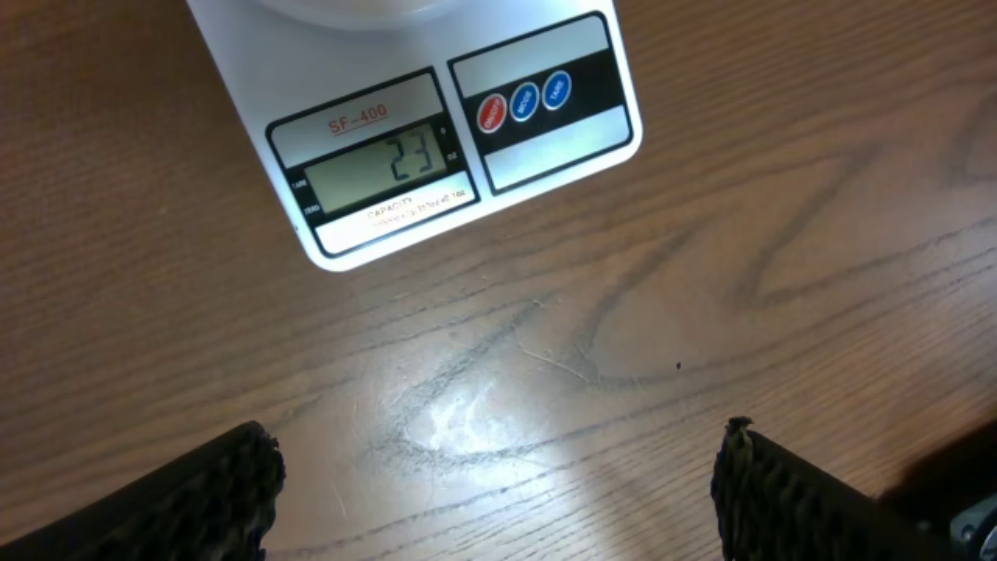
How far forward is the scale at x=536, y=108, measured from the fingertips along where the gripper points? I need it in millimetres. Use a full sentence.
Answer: The fingertips would come level with the scale at x=536, y=108 after a forward move of 146 millimetres.
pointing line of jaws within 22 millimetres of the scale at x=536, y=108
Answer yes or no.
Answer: no
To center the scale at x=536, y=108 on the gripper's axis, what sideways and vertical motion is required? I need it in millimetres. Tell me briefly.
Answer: Shift 14 millimetres to the right and 45 millimetres up.
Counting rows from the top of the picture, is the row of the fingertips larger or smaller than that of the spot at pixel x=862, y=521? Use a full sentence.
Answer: The row number is smaller for the fingertips.
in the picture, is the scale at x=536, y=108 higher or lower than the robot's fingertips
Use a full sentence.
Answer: The scale at x=536, y=108 is higher in the picture.
